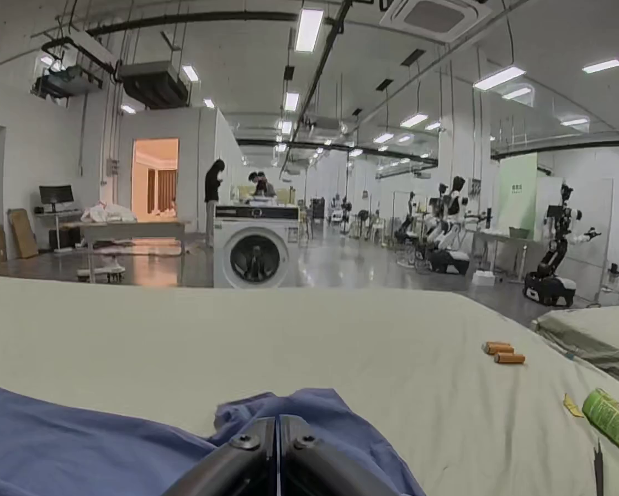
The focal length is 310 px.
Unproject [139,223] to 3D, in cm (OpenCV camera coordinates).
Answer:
(-114.4, -19.2, 192.0)

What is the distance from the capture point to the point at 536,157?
13.666 feet

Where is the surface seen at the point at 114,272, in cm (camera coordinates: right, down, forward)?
(-208.4, 22.4, 293.0)

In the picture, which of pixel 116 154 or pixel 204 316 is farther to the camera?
pixel 116 154

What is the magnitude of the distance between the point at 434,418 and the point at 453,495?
0.143 m

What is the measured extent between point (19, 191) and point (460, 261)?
25.151 feet

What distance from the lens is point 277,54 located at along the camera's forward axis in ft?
25.566

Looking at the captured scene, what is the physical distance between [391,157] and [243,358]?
28.335ft

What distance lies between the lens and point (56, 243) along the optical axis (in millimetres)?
4675

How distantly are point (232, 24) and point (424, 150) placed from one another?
6.127 meters

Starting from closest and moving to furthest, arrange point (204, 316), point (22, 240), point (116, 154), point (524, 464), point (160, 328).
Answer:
point (524, 464), point (160, 328), point (204, 316), point (22, 240), point (116, 154)

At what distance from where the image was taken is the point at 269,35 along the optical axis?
6.802 meters

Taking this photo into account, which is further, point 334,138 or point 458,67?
point 334,138

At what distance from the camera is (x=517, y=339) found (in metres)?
0.684

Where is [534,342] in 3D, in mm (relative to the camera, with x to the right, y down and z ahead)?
(598, 226, 665)

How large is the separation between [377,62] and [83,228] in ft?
28.834

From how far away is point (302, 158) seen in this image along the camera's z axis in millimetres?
8457

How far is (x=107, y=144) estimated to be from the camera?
228.20 inches

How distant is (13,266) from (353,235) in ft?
24.602

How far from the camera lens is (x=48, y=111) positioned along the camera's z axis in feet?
14.679

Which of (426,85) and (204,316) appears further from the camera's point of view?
(426,85)

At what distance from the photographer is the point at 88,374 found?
402mm

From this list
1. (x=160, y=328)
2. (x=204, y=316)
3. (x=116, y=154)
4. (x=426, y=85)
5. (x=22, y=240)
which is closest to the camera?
(x=160, y=328)
